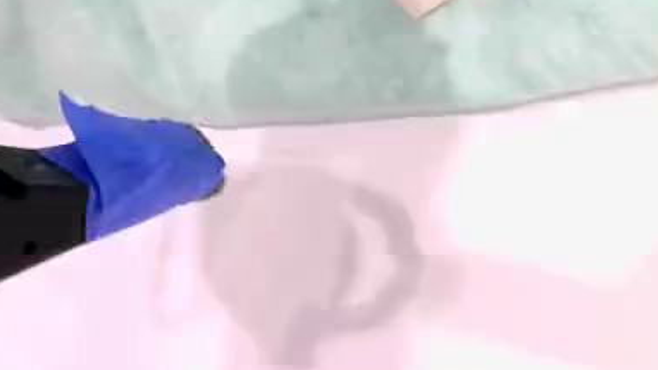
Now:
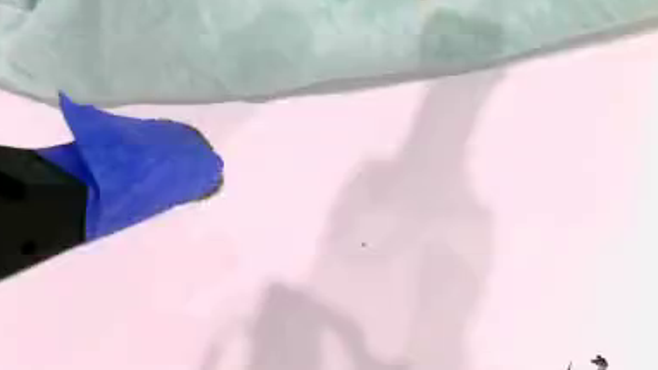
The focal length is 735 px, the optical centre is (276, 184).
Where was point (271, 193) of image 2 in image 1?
[263, 240]
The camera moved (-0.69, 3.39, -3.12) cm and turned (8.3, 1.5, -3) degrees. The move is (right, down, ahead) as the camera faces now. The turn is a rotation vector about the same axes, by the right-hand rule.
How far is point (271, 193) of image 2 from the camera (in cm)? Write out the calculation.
Same point in image 1: (263, 240)
Lens distortion: small
With the camera's turn undone = (263, 240) rotated by (-8.3, -1.5, 3) degrees = (237, 348)
Disparity in y = 348 - 193 = 155 px
Pixels from centre = 348 - 184 = 164 px
Depth = (focal length × move down - pixels from centre × move ahead) / disparity = (735 × 3.39 - 164 × (-3.12)) / 155 = (2491.65 - (-511.68)) / 155 = 3003.33 / 155 = 19.4 cm
